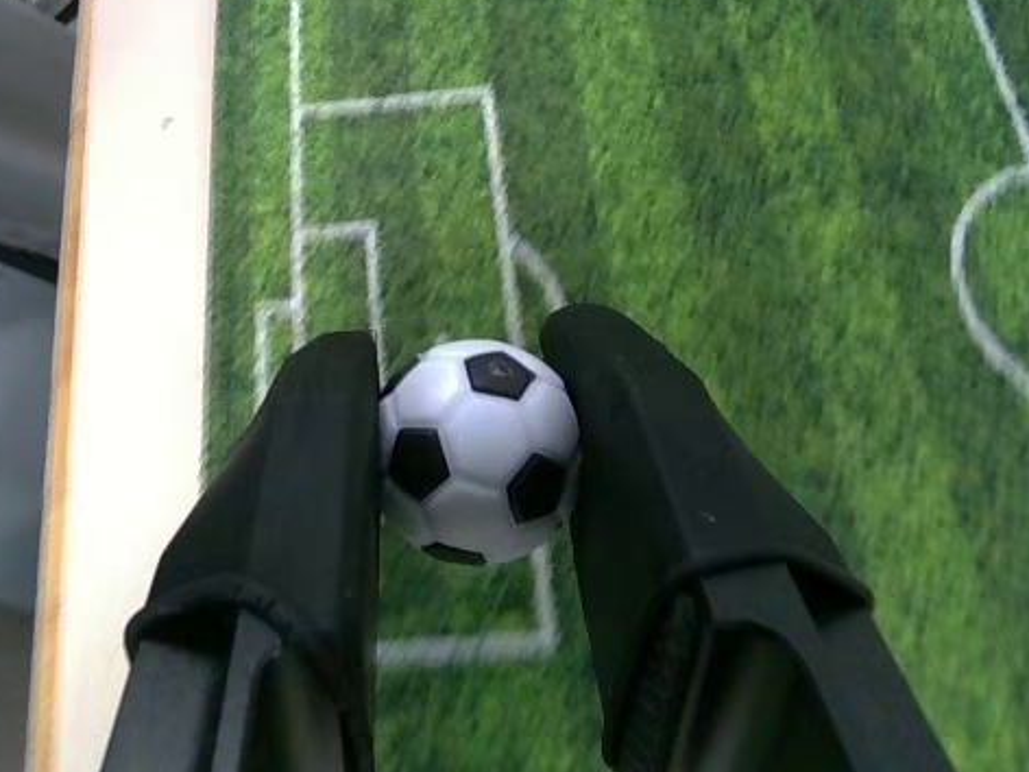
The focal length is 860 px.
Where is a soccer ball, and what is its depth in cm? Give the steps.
Location: (482, 448)
Edges: (479, 341), (479, 563)
Size in the image = 563 - 341 = 222 px
True size ≈ 2.2 cm
Depth = focal length * true size / size in the image = 860 * 2.2 / 222 = 8.5 cm
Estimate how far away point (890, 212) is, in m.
0.126
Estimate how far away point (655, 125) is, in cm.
13.5
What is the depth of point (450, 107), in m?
0.139
